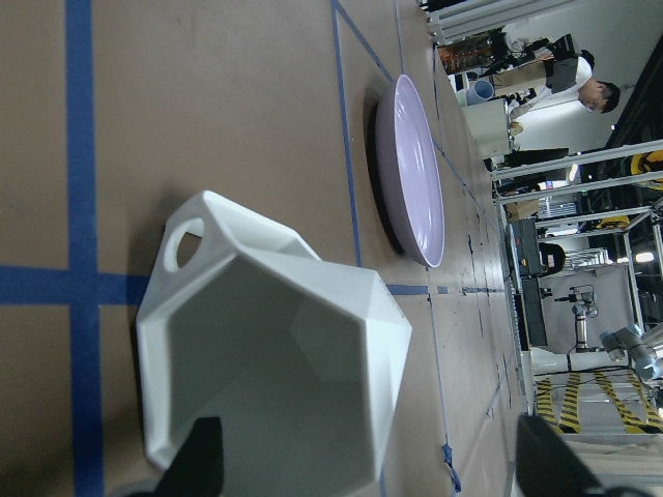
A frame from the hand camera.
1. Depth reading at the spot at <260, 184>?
10 inches
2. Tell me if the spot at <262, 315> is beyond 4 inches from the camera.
yes
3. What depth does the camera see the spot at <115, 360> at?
6 inches
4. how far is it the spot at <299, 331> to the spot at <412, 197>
17 inches
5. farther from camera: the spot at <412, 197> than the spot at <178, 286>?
yes
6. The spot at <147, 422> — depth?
6 inches
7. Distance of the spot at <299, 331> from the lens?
5 inches
